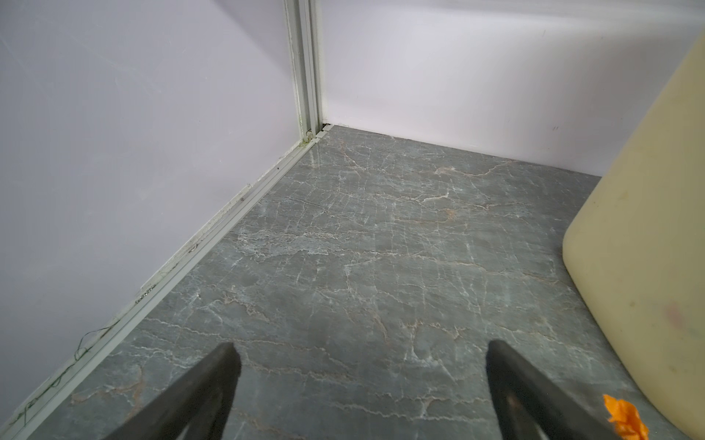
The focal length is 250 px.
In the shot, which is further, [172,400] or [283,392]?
[283,392]

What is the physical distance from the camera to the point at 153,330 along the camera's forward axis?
19.1 cm

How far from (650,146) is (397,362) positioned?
21.9 centimetres

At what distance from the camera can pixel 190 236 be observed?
0.973 feet

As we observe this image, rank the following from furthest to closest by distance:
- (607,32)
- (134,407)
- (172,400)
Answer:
1. (607,32)
2. (134,407)
3. (172,400)

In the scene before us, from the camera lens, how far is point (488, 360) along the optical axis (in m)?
0.08

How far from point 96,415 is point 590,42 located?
57.4 cm

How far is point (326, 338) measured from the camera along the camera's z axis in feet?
0.62

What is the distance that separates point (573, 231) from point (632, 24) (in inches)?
10.27

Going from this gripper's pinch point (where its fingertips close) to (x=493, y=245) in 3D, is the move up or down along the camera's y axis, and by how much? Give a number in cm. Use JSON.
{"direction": "up", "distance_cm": 2.2}

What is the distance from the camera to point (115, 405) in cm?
15.9

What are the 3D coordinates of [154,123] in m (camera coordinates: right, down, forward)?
(-0.193, -0.082, 0.236)

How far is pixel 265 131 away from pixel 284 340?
0.968ft

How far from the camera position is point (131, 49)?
20.8 centimetres

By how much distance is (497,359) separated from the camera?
0.08 m

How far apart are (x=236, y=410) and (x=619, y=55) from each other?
1.717 ft

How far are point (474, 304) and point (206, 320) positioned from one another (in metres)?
0.22

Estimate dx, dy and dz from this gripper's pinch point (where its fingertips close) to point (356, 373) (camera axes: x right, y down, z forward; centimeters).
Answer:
(0.1, 5.2, 8.0)

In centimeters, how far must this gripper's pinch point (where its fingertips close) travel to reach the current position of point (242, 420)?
11.5

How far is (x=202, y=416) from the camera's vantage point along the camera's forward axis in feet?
0.24

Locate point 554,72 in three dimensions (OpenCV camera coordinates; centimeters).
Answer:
(26.5, -18.0, 33.2)

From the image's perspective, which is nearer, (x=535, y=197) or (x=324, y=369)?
(x=324, y=369)

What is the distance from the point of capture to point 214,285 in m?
0.22

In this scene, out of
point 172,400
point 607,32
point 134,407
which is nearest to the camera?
point 172,400

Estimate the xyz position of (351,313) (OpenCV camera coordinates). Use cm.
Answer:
(-0.4, 7.5, 20.4)

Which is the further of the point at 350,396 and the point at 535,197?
the point at 535,197

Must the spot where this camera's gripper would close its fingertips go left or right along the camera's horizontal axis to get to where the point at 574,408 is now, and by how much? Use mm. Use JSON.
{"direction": "right", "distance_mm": 50}
